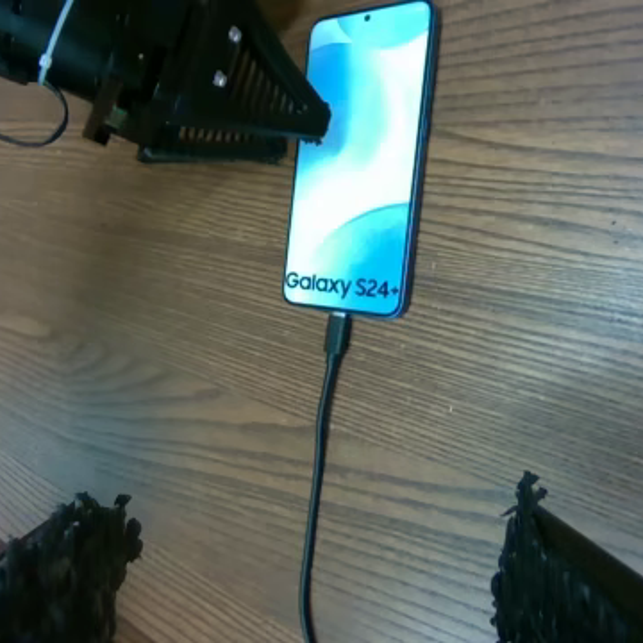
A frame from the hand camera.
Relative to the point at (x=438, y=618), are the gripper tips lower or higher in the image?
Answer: The gripper tips are higher in the image.
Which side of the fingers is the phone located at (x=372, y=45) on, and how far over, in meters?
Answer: From here, 0.026 meters right.
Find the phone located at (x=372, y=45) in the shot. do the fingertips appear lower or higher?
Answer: In the shot, the fingertips appear lower than the phone located at (x=372, y=45).
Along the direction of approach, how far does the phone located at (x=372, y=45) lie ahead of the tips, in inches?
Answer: 10.1 inches more.
